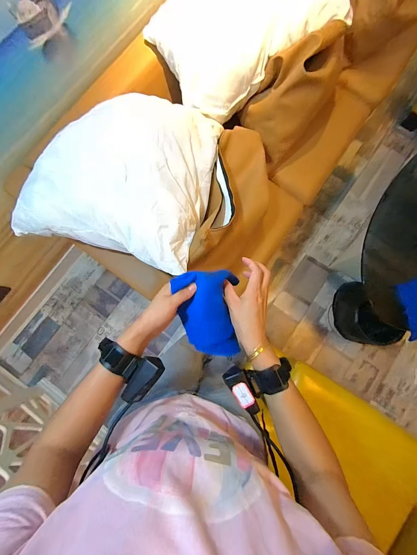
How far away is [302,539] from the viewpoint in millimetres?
208

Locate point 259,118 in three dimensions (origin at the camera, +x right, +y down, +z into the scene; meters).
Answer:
(0.183, -0.575, 0.901)

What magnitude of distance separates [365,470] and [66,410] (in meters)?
1.060

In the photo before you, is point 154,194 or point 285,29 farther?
point 285,29

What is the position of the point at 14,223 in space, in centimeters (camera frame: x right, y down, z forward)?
(-52.5, -14.6, 67.8)

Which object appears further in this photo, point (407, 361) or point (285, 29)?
point (407, 361)

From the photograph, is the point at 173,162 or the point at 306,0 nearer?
the point at 173,162

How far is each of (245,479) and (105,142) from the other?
2.402 ft

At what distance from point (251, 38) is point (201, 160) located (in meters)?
0.433

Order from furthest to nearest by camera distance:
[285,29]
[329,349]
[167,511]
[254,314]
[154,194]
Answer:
1. [329,349]
2. [285,29]
3. [154,194]
4. [254,314]
5. [167,511]

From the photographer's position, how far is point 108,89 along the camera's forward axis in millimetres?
888

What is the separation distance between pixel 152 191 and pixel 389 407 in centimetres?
161.2

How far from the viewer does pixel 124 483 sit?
22.5 centimetres

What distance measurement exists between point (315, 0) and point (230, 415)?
1.181m

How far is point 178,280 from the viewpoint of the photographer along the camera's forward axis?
39.2 cm

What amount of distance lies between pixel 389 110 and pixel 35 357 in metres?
2.668

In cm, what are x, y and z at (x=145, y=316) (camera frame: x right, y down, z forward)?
(-9.5, 6.0, 38.0)

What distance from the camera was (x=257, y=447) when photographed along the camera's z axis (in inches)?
17.21

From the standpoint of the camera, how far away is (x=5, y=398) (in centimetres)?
116.4

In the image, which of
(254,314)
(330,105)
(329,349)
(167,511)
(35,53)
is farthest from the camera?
(329,349)

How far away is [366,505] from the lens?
86.6 cm

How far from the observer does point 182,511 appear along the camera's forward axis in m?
0.203

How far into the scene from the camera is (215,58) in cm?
83.0
